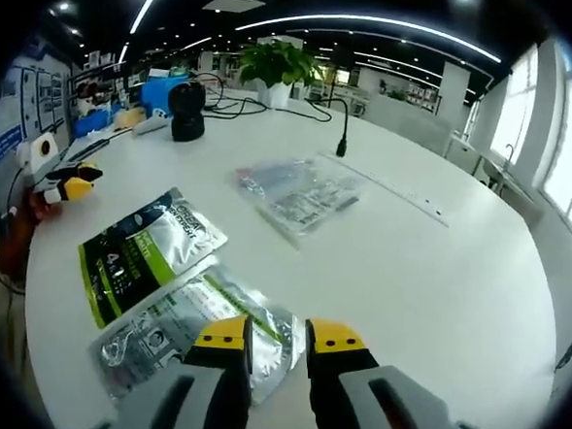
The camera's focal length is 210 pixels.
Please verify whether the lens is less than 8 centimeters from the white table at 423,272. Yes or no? no
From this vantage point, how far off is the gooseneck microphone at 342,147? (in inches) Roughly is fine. approximately 16 inches
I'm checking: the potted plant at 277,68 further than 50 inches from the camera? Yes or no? no
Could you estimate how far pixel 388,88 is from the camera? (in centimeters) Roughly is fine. approximately 405 centimeters
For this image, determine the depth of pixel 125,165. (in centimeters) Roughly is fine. approximately 31 centimeters
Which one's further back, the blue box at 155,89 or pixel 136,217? the blue box at 155,89
